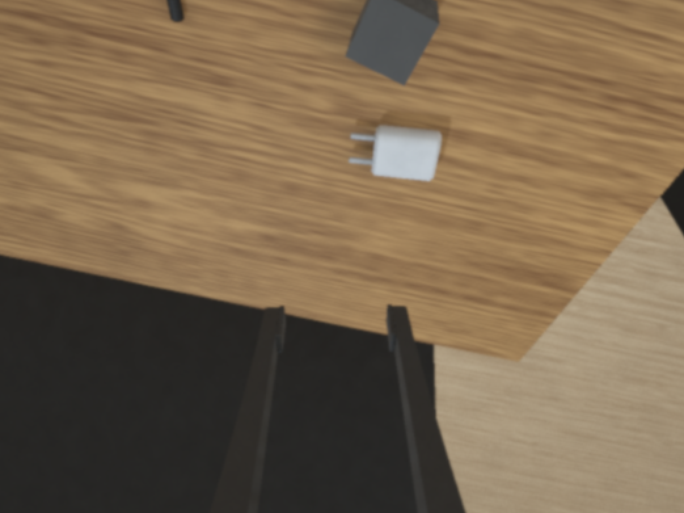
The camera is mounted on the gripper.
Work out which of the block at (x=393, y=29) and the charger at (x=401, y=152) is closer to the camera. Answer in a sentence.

It looks like the block is nearer.

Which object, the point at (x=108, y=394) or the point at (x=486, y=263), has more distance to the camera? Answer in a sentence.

The point at (x=108, y=394) is farther.

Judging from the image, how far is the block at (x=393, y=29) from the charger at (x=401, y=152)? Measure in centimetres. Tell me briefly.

8.7 cm or so.

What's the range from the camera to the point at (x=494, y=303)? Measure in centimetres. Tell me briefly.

42.6 cm from the camera.

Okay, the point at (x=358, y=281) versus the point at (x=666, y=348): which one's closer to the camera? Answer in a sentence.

The point at (x=358, y=281) is closer to the camera.

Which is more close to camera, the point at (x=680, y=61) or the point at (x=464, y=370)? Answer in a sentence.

I'd say the point at (x=680, y=61).

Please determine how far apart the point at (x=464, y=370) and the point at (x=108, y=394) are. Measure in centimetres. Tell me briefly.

Straight line: 140.0 cm.

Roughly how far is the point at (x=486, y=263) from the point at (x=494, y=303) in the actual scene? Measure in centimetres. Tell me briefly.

5.4 cm

